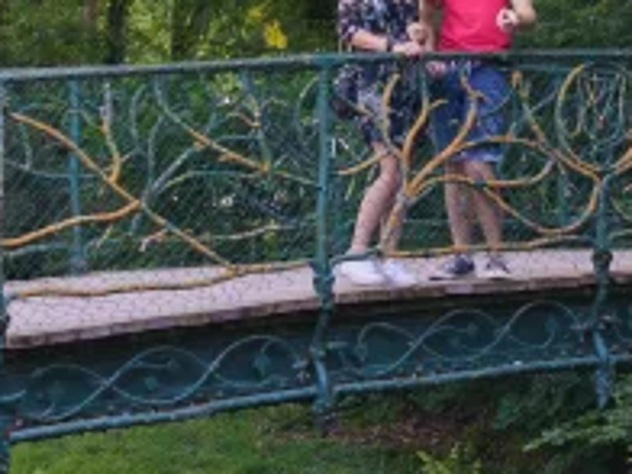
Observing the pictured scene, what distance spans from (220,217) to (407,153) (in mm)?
1085

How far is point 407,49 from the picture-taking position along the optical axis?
941 centimetres

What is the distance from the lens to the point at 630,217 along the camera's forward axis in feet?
33.0

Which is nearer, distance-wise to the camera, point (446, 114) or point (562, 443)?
point (446, 114)

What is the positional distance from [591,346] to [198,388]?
1986 millimetres

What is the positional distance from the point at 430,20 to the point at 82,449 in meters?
12.8

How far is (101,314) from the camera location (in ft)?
28.5

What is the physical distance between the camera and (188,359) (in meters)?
8.75

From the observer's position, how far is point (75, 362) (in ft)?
27.9

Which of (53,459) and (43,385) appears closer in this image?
(43,385)

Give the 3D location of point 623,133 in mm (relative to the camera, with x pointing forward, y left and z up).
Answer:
(10032, -1427, 478)

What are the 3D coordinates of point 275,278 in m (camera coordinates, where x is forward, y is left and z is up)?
(9.82, 0.18, -0.19)

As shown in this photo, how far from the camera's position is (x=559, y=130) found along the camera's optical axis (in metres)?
9.66

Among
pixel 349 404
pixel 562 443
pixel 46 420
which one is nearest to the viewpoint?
pixel 46 420

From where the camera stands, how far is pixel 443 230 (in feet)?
39.4

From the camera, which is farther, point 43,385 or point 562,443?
point 562,443

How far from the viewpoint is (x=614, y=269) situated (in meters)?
10.0

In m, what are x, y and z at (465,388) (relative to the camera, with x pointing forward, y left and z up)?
(20.80, -1.43, -1.45)

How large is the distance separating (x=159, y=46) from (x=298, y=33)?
32.4ft

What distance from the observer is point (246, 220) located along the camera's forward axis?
1036 centimetres

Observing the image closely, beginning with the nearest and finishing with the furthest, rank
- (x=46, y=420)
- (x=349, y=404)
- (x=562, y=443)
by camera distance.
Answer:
(x=46, y=420), (x=562, y=443), (x=349, y=404)

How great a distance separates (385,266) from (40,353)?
168 cm

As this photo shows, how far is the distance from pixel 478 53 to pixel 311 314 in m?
1.45
